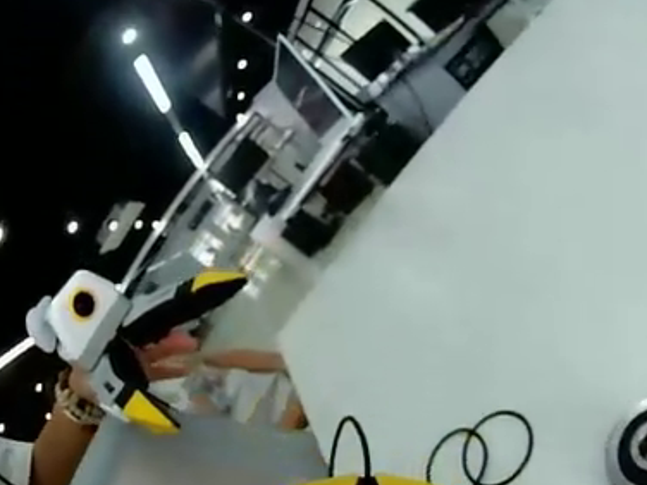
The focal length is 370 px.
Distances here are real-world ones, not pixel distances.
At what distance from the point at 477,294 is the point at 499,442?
0.120 meters

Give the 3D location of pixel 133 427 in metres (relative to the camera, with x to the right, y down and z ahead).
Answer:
(-0.169, 0.150, 0.252)

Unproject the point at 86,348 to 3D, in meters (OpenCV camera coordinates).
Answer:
(-0.197, 0.077, 0.244)

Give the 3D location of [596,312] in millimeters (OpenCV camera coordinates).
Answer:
(144, 32, 150)

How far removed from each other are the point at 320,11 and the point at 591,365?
4998 mm

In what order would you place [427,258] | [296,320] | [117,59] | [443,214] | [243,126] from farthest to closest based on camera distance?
[243,126]
[117,59]
[296,320]
[443,214]
[427,258]

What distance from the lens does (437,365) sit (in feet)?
0.762

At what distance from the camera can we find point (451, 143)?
521 millimetres

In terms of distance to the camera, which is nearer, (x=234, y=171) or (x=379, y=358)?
(x=379, y=358)

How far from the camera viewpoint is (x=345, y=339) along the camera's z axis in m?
0.379

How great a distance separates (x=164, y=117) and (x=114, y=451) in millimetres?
4347

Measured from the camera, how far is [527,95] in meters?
0.411

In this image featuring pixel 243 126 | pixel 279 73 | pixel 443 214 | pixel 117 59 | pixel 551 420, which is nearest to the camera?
pixel 551 420

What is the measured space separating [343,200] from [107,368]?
382.4 centimetres

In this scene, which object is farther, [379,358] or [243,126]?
[243,126]

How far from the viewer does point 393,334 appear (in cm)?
30.7

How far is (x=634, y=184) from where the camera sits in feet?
0.572

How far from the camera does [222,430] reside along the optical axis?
0.288 meters

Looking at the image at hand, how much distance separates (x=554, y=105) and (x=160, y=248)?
563.4 cm

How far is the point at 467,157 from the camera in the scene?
0.435 m

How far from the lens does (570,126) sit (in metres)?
0.281

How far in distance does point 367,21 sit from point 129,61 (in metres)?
2.675
